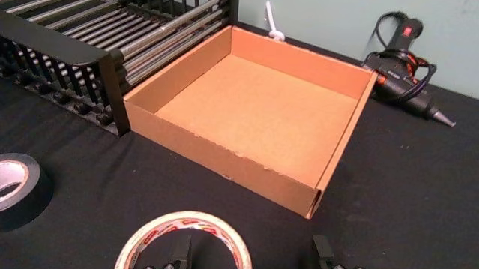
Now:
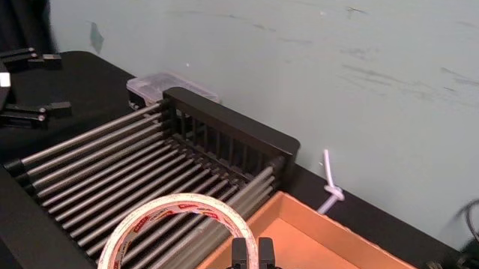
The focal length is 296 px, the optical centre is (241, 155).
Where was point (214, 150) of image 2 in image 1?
[168, 11]
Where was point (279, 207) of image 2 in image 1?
[230, 41]
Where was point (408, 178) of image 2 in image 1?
[334, 10]
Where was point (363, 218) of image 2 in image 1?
hidden
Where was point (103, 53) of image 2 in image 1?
out of view
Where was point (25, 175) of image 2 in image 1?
out of view
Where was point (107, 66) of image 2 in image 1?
out of view
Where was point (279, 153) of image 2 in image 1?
out of view
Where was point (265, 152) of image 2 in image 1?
out of view
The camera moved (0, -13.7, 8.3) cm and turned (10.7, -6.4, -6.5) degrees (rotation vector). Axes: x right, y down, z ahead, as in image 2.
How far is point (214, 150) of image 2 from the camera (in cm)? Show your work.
Match in image 1: (168, 11)
Lens distortion: small
Without the rotation = (168, 11) rotated by (-10.7, 6.4, 6.5) degrees = (218, 71)
Disparity in y = 71 − 150 = -79 px
Pixels from centre = 71 − 155 = -84 px
Depth = (focal length × move down − pixels from centre × move ahead) / disparity = (296 × (-13.7) − (-84) × 8.3) / (-79) = (-4055.2 − (-697.2)) / (-79) = -3358 / (-79) = 42.5 cm
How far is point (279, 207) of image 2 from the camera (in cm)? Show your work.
Match in image 1: (230, 41)
Lens distortion: small
Without the rotation = (230, 41) rotated by (-10.7, 6.4, 6.5) degrees = (272, 102)
Disparity in y = 102 − 207 = -105 px
Pixels from centre = 102 − 155 = -53 px
Depth = (focal length × move down − pixels from centre × move ahead) / disparity = (296 × (-13.7) − (-53) × 8.3) / (-105) = (-4055.2 − (-439.9)) / (-105) = -3615.3 / (-105) = 34.4 cm
